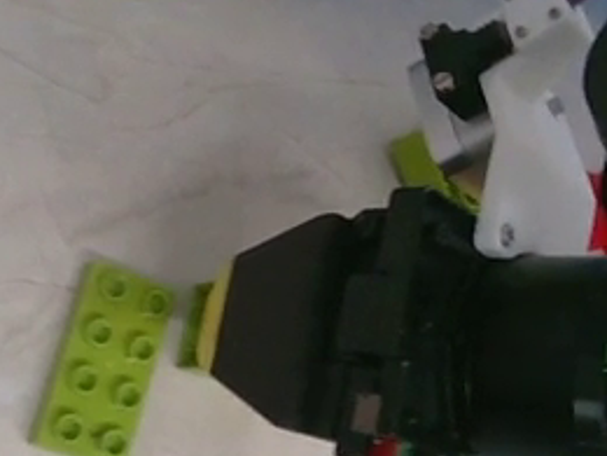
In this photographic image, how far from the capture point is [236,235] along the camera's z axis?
1.115 ft

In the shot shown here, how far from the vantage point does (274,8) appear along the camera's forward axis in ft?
1.202

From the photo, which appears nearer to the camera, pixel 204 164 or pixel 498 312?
pixel 498 312

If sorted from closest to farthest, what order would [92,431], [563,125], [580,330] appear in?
[580,330]
[563,125]
[92,431]

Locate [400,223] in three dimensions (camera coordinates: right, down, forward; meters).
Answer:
(0.023, -0.001, 0.226)

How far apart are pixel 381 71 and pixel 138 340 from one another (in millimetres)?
164

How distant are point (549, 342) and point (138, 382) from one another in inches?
5.42

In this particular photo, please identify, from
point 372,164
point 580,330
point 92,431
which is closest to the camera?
point 580,330

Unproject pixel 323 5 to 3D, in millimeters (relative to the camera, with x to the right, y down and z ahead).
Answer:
(7, -90, 381)

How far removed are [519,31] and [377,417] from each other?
0.376ft

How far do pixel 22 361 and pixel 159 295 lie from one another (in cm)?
5.0

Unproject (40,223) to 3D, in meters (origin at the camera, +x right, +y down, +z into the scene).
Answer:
(-0.087, -0.002, 0.297)

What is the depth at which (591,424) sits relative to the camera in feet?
0.683

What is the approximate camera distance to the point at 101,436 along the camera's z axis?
0.933 ft

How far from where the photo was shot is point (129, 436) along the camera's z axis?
29.2 centimetres

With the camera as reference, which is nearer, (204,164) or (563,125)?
(563,125)

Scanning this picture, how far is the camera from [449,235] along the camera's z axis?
0.756ft

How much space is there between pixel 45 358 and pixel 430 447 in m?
0.132

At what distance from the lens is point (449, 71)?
0.871 ft

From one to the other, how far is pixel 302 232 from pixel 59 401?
0.315 ft

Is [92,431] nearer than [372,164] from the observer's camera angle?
Yes

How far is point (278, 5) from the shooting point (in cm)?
36.8

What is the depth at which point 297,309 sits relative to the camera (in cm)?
24.8
